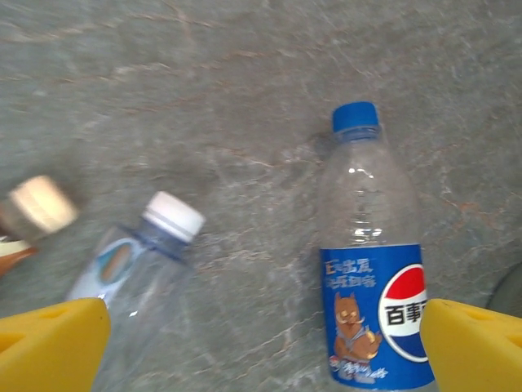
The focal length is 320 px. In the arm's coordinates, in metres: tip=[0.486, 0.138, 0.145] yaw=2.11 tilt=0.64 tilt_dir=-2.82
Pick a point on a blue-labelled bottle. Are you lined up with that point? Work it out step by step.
Blue-labelled bottle: at (374, 278)
Going straight down, the gripper lands at: (236, 276)
Error right in the picture ≈ 0.073 m
Error up in the picture ≈ 0.002 m
Picture right, in the arm's axes = (cos(yaw), sin(yaw)) = (cos(2.11), sin(2.11)) = (-0.513, 0.858)
Picture up, in the arm's axes = (-sin(yaw), cos(yaw)) = (-0.858, -0.513)
Move = error right × picture right + error up × picture up = 0.073 × (-0.513, 0.858) + 0.002 × (-0.858, -0.513) = (-0.039, 0.062) m
Goal = tip + move = (0.486, 0.138) + (-0.039, 0.062) = (0.447, 0.200) m
Distance to move = √((-0.039)² + 0.062²) = 0.073 m
Lined up (within 0.02 m)? 0.073 ≥ 0.02, so no
